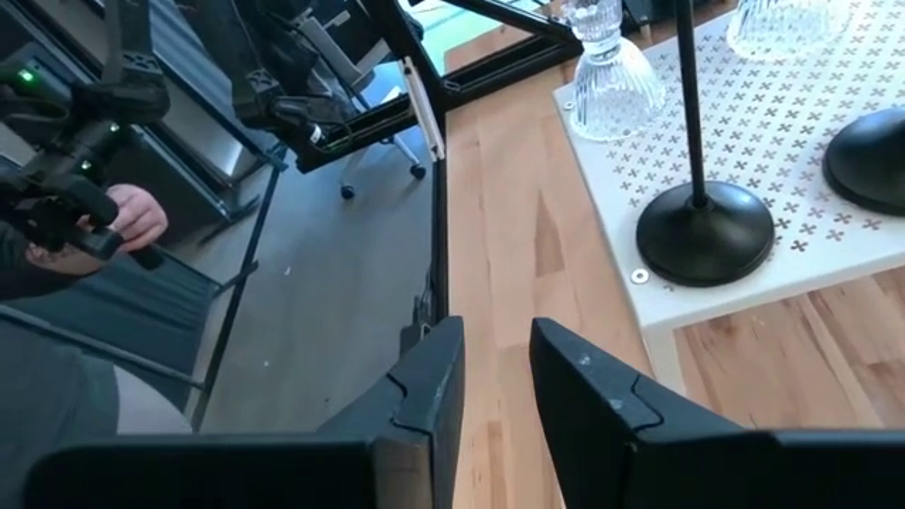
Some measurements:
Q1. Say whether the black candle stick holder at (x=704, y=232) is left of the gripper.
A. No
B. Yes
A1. A

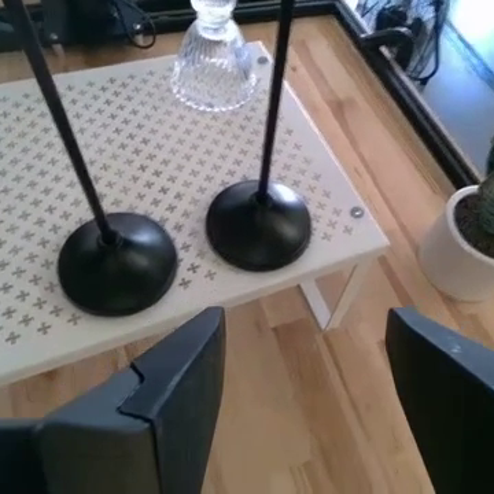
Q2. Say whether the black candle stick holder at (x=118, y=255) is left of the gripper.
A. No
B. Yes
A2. B

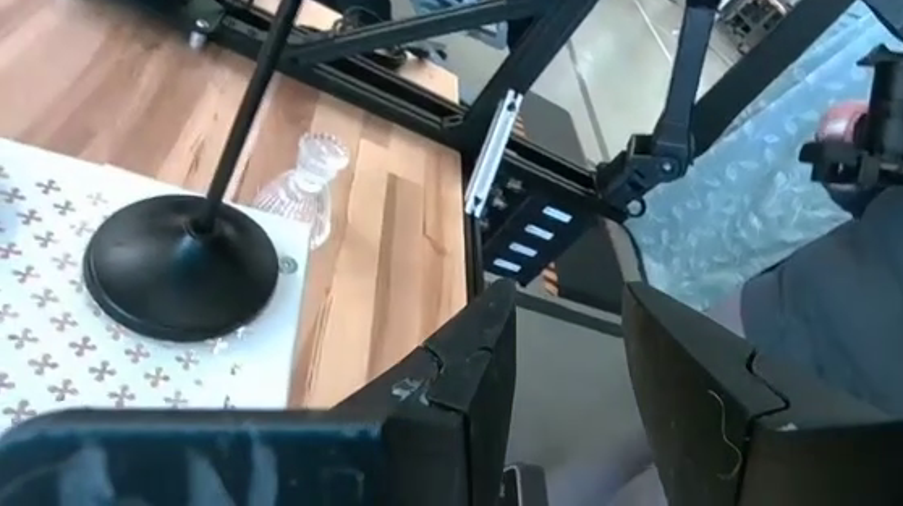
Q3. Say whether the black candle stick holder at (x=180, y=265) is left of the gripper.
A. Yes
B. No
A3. A

